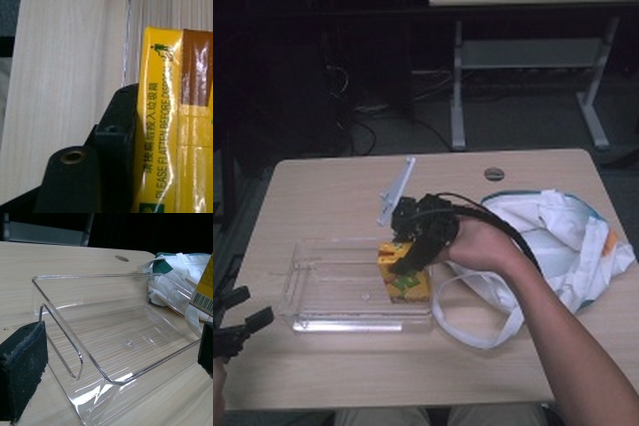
less depth (the surface at column 208, row 183 vs the surface at column 34, row 86) ... surface at column 208, row 183
the surface at column 63, row 115–the yellow drink carton at column 202, row 139 distance (cm) ... 22.8
Euclidean distance the surface at column 123, row 200 to the surface at column 195, row 45 (cm) ... 4.4
more distant: the yellow drink carton at column 202, row 139 or the surface at column 63, row 115 ... surface at column 63, row 115
nearer the camera, the surface at column 123, row 200 or the surface at column 27, row 14 ... surface at column 123, row 200
viewer distance to the surface at column 195, row 45 (cm) ... 7.7
the surface at column 87, row 85 depth value (cm) ... 29.3
